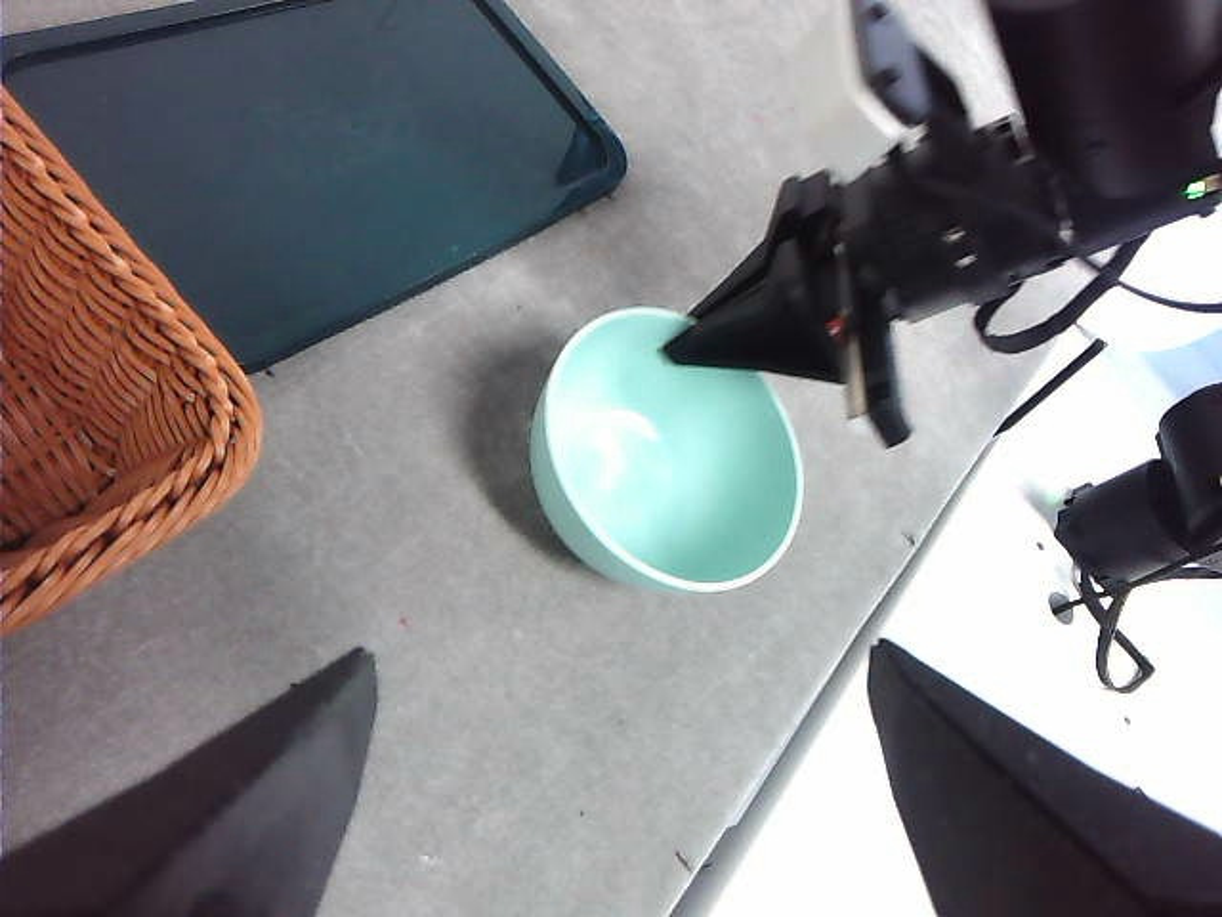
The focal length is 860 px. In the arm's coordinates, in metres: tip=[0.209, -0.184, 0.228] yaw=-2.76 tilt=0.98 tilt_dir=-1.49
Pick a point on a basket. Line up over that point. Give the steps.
Basket: pixel (128, 411)
Going straight down, the gripper lands at: (371, 858)
Gap right in the image ~ -0.103 m
Gap up in the image ~ 0.122 m
Image right, in the arm's axes = (cos(yaw), sin(yaw)) = (cos(-2.76), sin(-2.76)) = (-0.928, -0.372)
Image up, in the arm's axes = (-sin(yaw), cos(yaw)) = (0.372, -0.928)
Move = gap right * image right + gap up * image up = -0.103 * (-0.928, -0.372) + 0.122 * (0.372, -0.928) = (0.141, -0.075) m
Goal = tip + move = (0.209, -0.184) + (0.141, -0.075) = (0.350, -0.259) m
Distance to move = sqrt(0.141**2 + (-0.075)**2) = 0.160 m
Lined up before the move (within 0.02 m)? 0.160 >= 0.02, so no
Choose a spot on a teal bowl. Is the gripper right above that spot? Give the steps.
Teal bowl: pixel (663, 463)
Going straight down, the gripper lands at: (371, 858)
Gap right in the image ~ 0.105 m
Gap up in the image ~ 0.170 m
Image right, in the arm's axes = (cos(yaw), sin(yaw)) = (cos(-2.76), sin(-2.76)) = (-0.928, -0.372)
Image up, in the arm's axes = (-sin(yaw), cos(yaw)) = (0.372, -0.928)
Move = gap right * image right + gap up * image up = 0.105 * (-0.928, -0.372) + 0.170 * (0.372, -0.928) = (-0.034, -0.197) m
Goal = tip + move = (0.209, -0.184) + (-0.034, -0.197) = (0.175, -0.381) m
Distance to move = sqrt((-0.034)**2 + (-0.197)**2) = 0.200 m
Lined up (within 0.02 m)? 0.200 >= 0.02, so no
